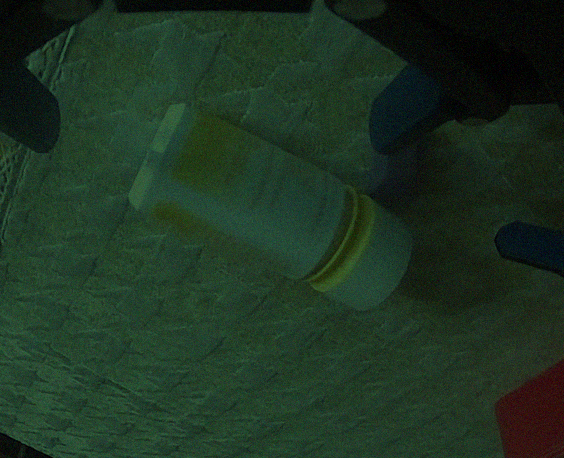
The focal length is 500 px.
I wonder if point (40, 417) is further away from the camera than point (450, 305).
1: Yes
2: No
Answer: 1
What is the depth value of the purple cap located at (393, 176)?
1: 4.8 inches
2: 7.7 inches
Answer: 2
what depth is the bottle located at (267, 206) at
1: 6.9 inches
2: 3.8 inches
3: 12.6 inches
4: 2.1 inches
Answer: 1
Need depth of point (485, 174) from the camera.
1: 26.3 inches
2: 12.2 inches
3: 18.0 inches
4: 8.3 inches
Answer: 4
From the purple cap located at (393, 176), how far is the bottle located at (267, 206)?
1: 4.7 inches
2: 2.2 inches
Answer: 2
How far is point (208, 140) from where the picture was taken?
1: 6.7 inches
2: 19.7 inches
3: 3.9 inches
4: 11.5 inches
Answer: 1
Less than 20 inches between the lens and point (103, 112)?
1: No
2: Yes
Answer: 2
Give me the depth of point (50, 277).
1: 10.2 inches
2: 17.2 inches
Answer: 1
